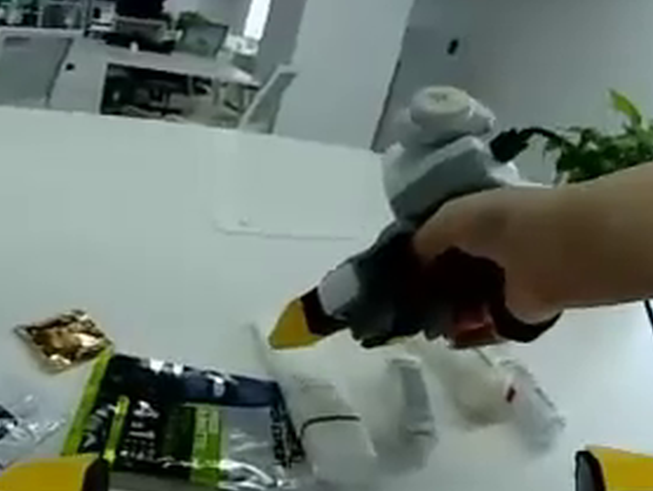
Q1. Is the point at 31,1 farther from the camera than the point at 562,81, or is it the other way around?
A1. The point at 31,1

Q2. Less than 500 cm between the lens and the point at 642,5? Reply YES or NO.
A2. YES

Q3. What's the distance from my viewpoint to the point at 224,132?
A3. 111.7 cm

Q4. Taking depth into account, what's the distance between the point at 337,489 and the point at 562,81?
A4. 311.6 cm

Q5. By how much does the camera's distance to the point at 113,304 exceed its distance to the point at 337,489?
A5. 12.1 cm

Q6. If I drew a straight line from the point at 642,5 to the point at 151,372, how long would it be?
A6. 310.1 cm

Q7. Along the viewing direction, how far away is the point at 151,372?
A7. 34.2 cm

